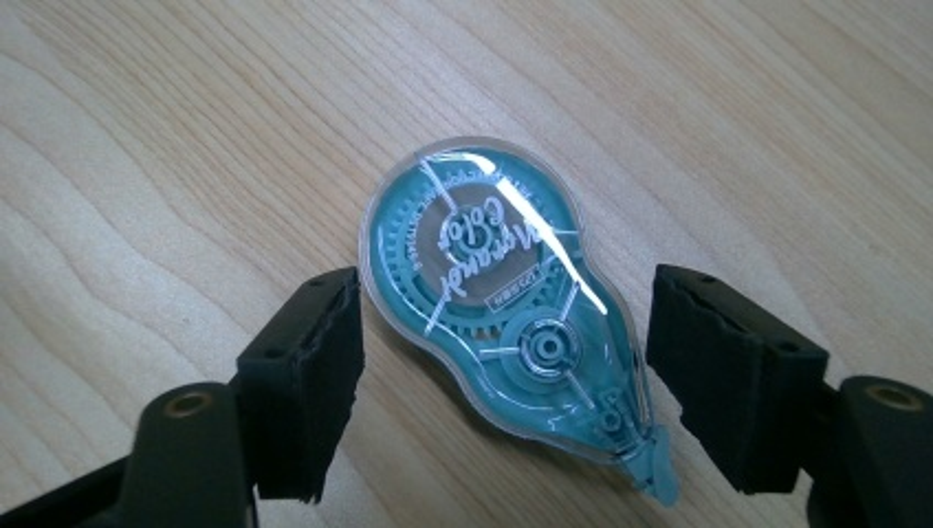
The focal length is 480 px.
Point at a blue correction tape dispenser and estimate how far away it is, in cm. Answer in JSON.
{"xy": [487, 289], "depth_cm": 10.8}
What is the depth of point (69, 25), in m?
0.132
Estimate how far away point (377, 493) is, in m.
0.109
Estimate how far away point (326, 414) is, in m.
0.074
